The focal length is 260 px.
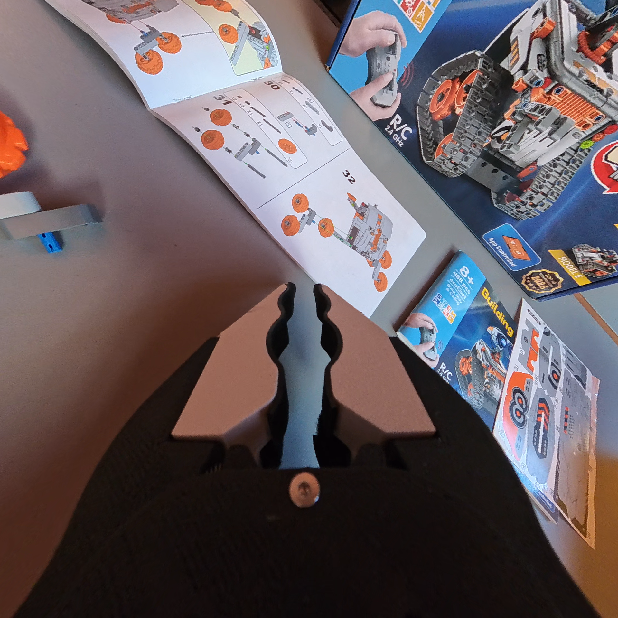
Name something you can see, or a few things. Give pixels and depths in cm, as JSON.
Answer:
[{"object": "grey bench", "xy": [117, 317], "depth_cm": 11.7}, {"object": "sticker sheet", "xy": [551, 411], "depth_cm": 23.3}, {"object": "blue pin", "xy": [51, 243], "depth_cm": 11.0}, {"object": "open white instruction booklet", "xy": [267, 140], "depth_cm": 18.0}, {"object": "small blue leaflet", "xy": [458, 331], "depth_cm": 20.8}]

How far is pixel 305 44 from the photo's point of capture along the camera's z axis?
0.244 metres

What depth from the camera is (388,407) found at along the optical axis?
0.070 meters

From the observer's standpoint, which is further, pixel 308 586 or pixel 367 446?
pixel 367 446

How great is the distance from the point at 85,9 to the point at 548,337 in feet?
1.446

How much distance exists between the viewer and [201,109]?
0.542ft

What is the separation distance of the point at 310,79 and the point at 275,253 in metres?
0.186

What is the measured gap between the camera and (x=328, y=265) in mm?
177

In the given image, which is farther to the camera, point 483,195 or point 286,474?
point 483,195

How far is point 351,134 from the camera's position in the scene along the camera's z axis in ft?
0.763

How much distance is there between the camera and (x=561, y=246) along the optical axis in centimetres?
23.1

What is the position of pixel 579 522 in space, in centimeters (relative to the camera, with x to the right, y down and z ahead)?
(21.4, 16.9, 20.5)

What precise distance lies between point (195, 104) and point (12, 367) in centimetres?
17.2

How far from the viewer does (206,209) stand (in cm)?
15.2

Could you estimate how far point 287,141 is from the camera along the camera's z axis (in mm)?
189

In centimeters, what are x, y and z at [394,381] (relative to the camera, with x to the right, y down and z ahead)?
(2.6, 2.2, 7.8)

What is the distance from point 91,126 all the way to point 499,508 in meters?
0.222

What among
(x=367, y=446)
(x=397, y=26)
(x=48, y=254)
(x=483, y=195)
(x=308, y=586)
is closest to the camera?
(x=308, y=586)
